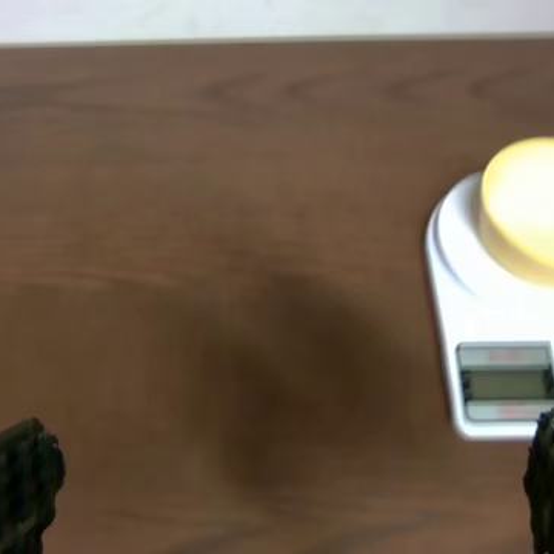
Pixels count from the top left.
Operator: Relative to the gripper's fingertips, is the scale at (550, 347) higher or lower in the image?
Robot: In the image, the scale at (550, 347) appears higher than the gripper's fingertips.
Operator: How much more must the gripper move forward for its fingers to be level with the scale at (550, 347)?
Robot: 22.7 centimeters.
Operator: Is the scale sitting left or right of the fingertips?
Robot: The answer is right.
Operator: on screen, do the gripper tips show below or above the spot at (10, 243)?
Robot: The gripper tips appear below the spot at (10, 243) in the 2D image.
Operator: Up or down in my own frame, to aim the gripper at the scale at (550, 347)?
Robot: Move the gripper down.
